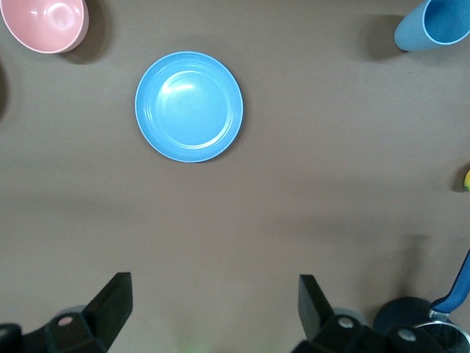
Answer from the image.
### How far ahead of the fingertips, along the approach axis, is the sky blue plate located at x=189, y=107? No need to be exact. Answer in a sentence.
The along-axis distance from the fingertips to the sky blue plate located at x=189, y=107 works out to 16 inches.

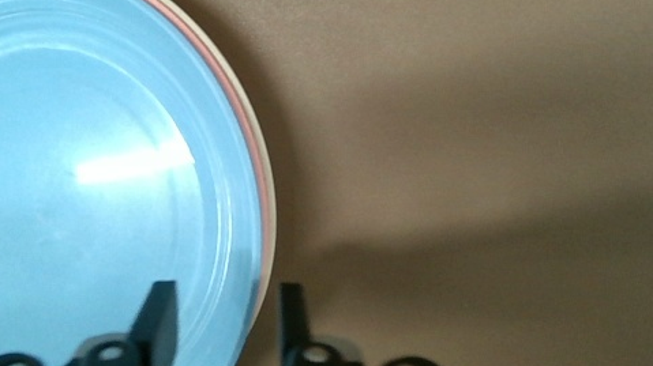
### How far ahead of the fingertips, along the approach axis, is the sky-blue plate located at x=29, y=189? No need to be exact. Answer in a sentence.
The along-axis distance from the fingertips to the sky-blue plate located at x=29, y=189 works out to 3 inches.

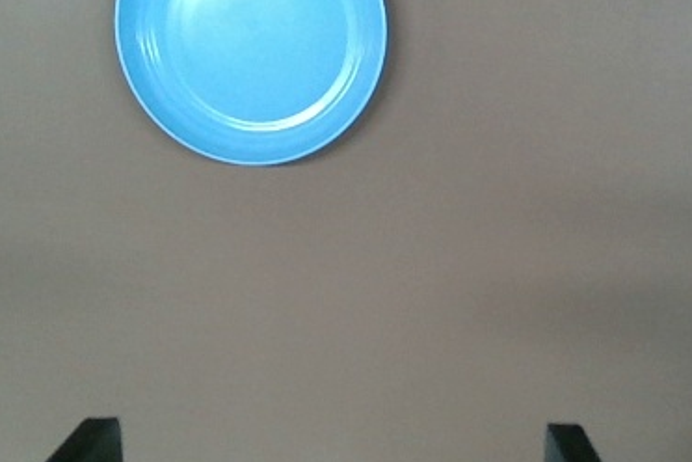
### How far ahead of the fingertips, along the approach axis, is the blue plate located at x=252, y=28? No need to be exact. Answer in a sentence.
The along-axis distance from the fingertips to the blue plate located at x=252, y=28 works out to 16 inches.

